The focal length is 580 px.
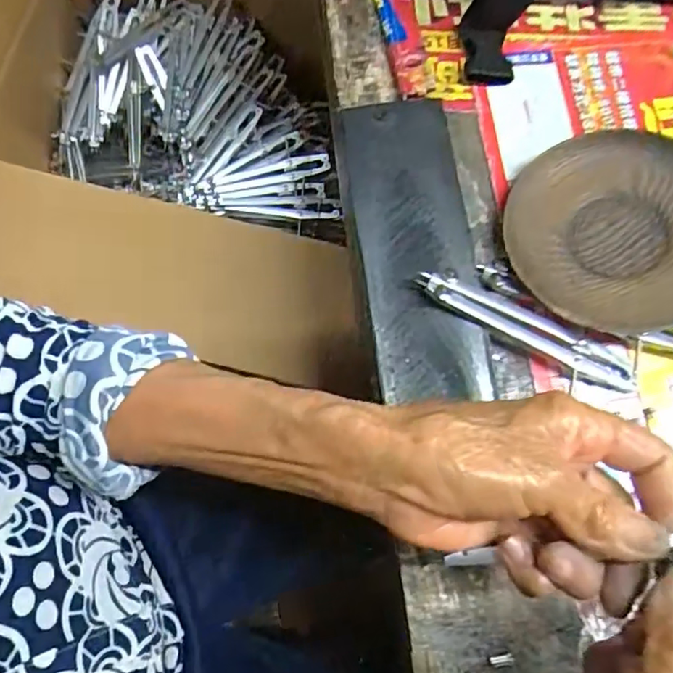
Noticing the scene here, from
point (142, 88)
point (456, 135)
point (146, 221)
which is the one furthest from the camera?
point (142, 88)

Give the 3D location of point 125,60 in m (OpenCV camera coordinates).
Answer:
(-0.223, -0.290, 0.610)

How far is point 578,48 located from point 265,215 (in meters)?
0.295

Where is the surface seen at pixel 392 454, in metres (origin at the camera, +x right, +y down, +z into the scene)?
(0.019, 0.040, 0.198)

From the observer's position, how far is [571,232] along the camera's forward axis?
0.317 meters

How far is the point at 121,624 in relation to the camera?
0.266 m

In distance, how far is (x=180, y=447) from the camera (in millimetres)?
230

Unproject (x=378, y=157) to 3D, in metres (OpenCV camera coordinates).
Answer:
(0.023, -0.099, 0.320)

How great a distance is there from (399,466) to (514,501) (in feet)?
0.129

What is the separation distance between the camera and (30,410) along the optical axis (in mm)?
234

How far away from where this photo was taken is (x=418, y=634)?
0.268 m

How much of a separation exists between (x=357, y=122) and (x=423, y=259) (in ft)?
0.301

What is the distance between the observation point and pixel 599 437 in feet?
0.703

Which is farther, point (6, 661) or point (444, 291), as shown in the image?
point (444, 291)

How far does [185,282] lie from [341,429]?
15.41 inches

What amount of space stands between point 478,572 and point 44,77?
66.9cm

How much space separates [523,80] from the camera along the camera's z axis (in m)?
0.352

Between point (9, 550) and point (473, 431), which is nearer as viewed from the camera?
point (473, 431)

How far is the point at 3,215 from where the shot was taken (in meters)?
0.530

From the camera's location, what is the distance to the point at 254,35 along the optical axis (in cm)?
60.3

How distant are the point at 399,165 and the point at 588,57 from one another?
0.153 meters

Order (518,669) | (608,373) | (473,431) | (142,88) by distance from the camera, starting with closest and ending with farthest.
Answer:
(473,431), (518,669), (608,373), (142,88)

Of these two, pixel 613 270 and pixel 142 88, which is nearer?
pixel 613 270
